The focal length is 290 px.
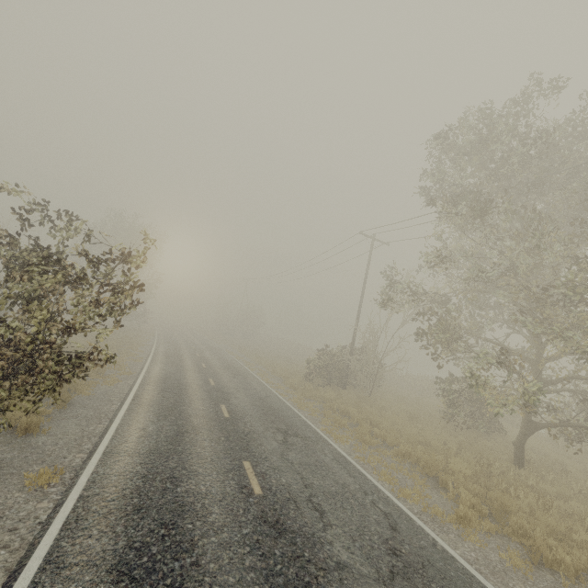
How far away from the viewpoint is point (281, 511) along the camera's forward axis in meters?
6.14

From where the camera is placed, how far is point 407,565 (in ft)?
17.4

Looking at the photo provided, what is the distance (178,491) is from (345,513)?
12.1 ft

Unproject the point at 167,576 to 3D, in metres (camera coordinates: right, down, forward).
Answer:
(-1.83, 4.09, 4.25)

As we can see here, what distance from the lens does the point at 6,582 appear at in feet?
13.1

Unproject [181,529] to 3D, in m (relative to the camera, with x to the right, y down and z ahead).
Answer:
(-1.99, 4.16, 5.19)

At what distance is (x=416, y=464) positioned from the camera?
1060 centimetres

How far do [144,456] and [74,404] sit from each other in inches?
205

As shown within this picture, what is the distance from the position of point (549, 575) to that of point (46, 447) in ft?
38.8

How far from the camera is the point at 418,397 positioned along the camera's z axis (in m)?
22.1

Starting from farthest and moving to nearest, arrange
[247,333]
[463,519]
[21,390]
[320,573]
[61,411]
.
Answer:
[247,333] > [61,411] > [463,519] > [21,390] > [320,573]

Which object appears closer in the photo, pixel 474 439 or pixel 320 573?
pixel 320 573

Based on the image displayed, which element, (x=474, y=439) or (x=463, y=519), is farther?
(x=474, y=439)

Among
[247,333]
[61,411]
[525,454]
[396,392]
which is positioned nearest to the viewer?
[61,411]

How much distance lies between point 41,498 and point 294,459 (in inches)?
229

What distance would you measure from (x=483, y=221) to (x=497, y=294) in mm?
2756

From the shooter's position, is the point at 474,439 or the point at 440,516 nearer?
the point at 440,516

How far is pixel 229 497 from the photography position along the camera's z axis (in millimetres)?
6309

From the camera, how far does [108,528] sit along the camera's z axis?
500 centimetres

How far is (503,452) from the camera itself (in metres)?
13.2

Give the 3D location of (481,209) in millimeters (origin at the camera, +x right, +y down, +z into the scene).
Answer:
(6296, -2848, 9852)

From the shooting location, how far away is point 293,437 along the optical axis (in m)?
10.5
